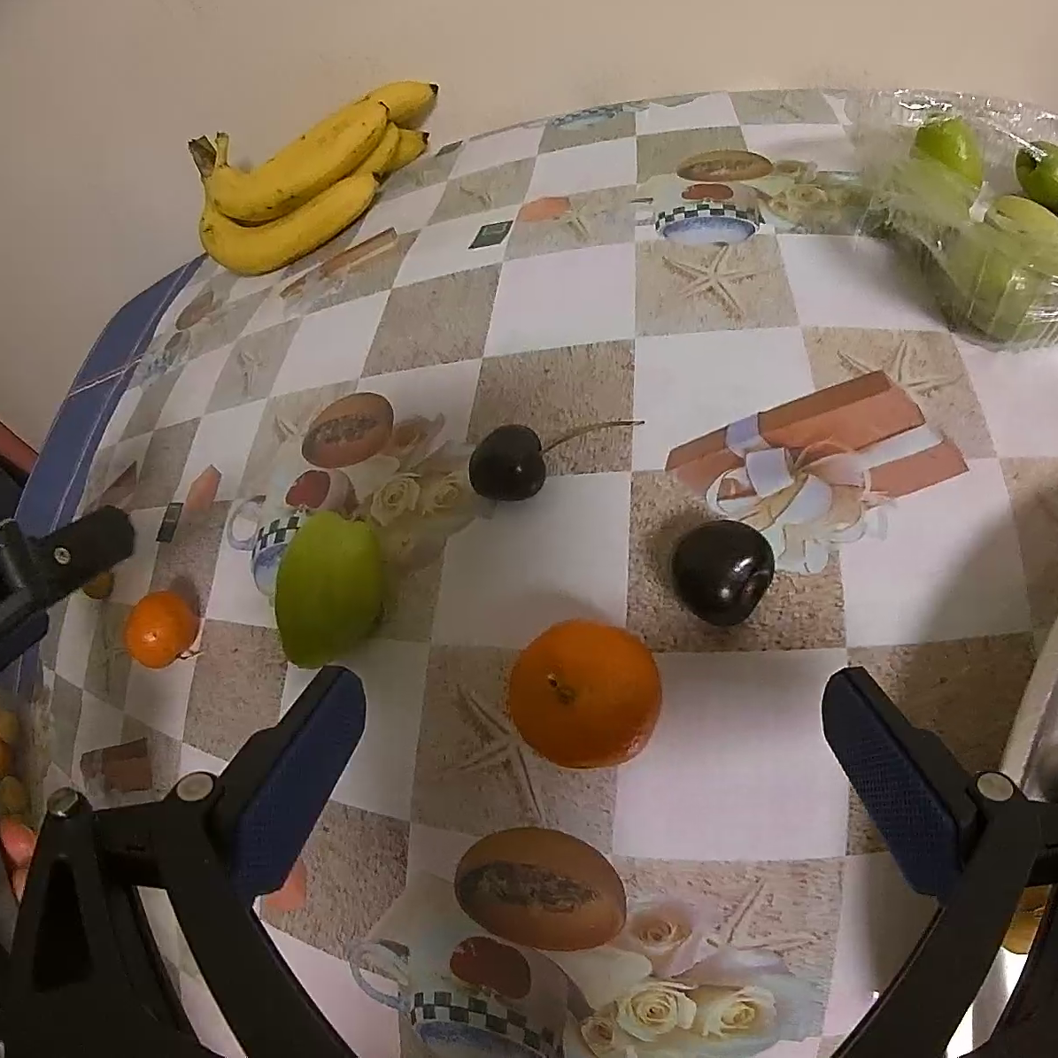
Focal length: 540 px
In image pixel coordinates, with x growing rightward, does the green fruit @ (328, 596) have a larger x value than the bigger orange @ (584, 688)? no
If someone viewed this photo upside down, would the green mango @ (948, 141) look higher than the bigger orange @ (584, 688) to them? no
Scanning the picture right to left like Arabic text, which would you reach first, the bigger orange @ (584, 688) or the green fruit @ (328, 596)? the bigger orange
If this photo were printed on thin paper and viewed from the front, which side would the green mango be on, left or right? right
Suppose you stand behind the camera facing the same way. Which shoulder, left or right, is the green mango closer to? right
